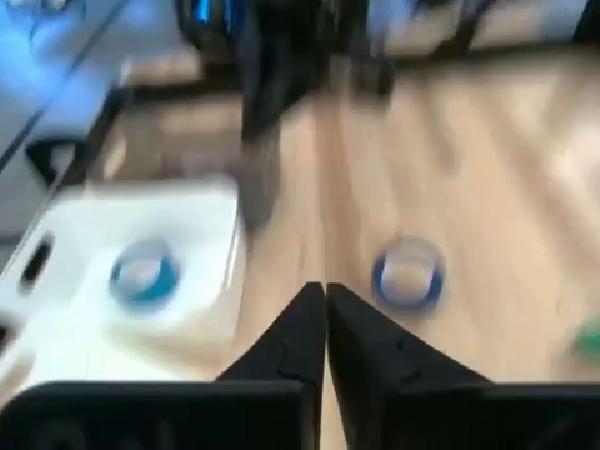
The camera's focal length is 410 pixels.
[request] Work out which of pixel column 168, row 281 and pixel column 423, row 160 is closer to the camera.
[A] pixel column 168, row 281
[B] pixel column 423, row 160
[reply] [A] pixel column 168, row 281
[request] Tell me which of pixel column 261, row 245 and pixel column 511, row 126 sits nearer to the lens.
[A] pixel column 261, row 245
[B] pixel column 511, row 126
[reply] [A] pixel column 261, row 245
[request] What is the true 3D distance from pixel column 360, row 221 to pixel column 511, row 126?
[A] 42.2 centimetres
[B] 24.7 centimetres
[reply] [B] 24.7 centimetres
